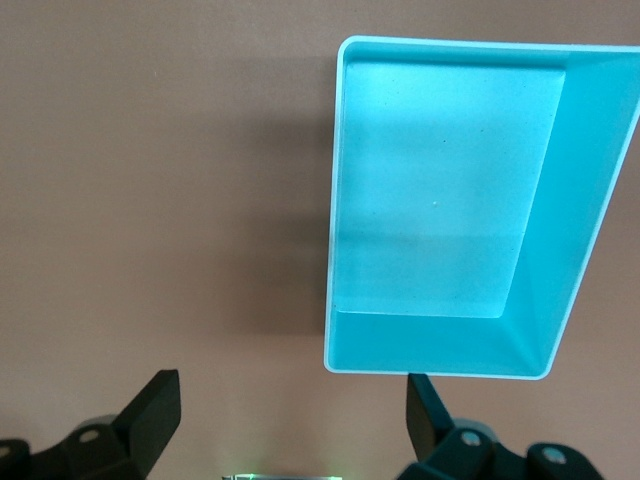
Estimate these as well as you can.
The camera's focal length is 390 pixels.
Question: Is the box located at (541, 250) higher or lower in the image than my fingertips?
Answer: Higher

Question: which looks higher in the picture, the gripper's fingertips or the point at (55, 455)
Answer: The gripper's fingertips

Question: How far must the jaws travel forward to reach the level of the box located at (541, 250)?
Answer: Around 258 millimetres

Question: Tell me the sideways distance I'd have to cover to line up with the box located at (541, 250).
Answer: 253 millimetres to the right

